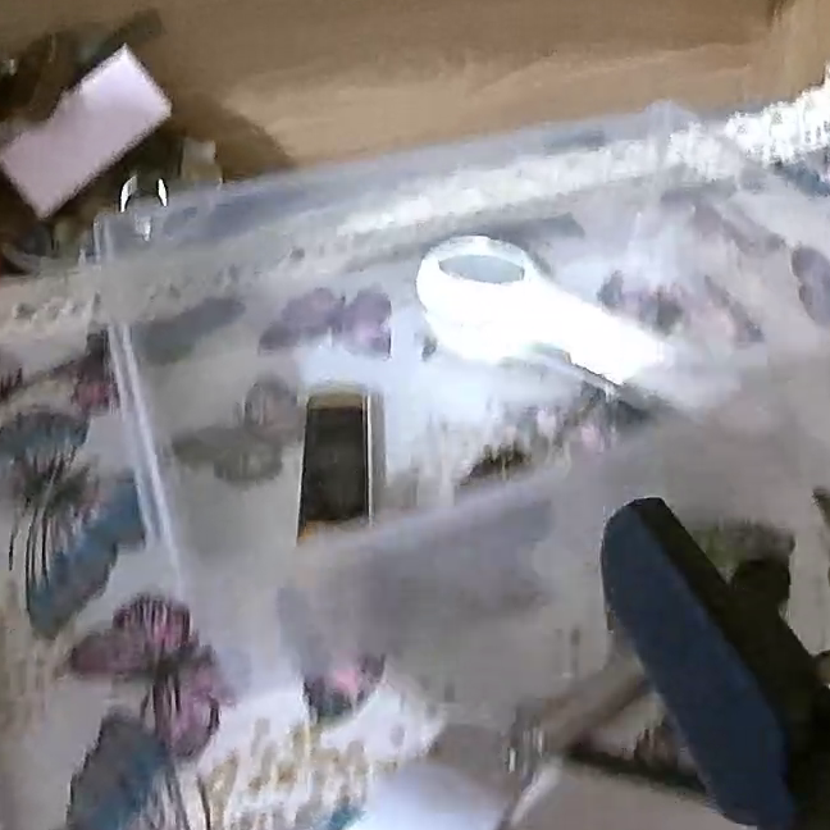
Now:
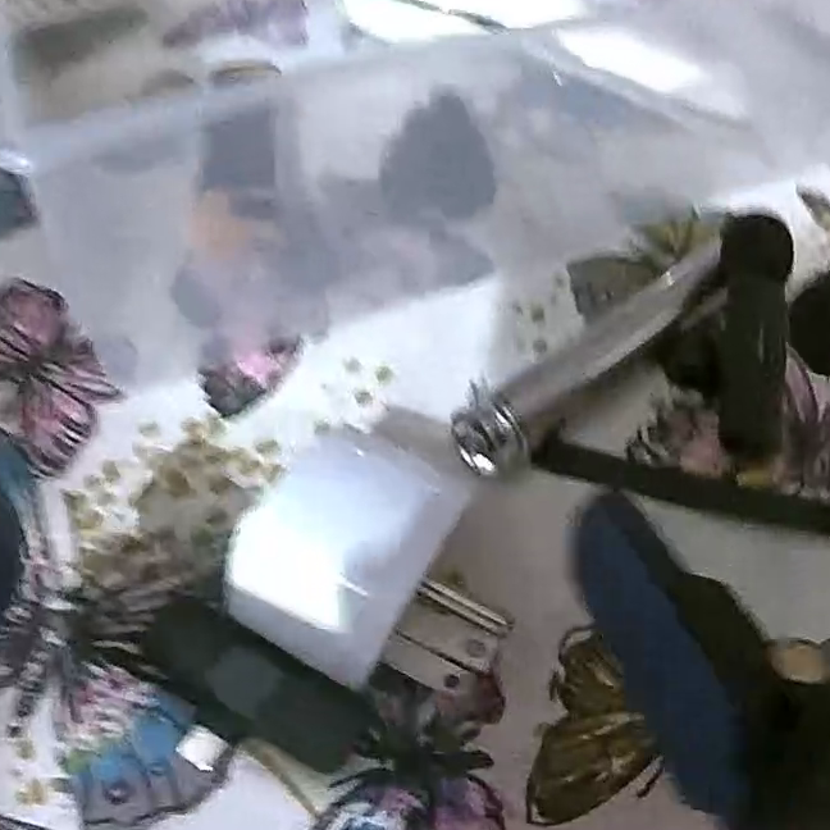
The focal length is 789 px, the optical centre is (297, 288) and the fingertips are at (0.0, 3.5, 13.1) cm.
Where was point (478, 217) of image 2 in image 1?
[532, 546]
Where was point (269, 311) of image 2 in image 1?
[359, 630]
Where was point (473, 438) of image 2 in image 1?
[514, 748]
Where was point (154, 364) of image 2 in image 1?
[265, 673]
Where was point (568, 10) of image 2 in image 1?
[622, 336]
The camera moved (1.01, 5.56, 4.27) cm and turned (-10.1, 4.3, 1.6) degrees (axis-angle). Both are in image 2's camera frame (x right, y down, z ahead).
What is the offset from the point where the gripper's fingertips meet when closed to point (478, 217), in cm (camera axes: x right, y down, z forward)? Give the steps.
In image 1: (532, 546)
Lens distortion: too large to triangulate
Depth ≈ 17.2 cm
Right of the camera = (x - centre x) · depth / focal length = (478 - 297) · 17.2 / 789 = 3.9 cm
Down from the camera = (y - centre y) · depth / focal length = (217 - 288) · 17.2 / 789 = -1.5 cm
Offset = (right, down, depth) - fingertips = (3.9, -1.5, 17.2) - (0.0, 3.5, 13.1) = (3.9, -5.0, 4.1) cm
Between the fingers? no
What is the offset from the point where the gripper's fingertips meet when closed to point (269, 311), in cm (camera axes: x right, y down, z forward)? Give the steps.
In image 1: (359, 630)
Lens distortion: too large to triangulate
Depth ≈ 16.9 cm
Right of the camera = (x - centre x) · depth / focal length = (269 - 297) · 16.9 / 789 = -0.6 cm
Down from the camera = (y - centre y) · depth / focal length = (311 - 288) · 16.9 / 789 = 0.5 cm
Offset = (right, down, depth) - fingertips = (-0.6, 0.5, 16.9) - (0.0, 3.5, 13.1) = (-0.6, -3.0, 3.8) cm
Between the fingers? no
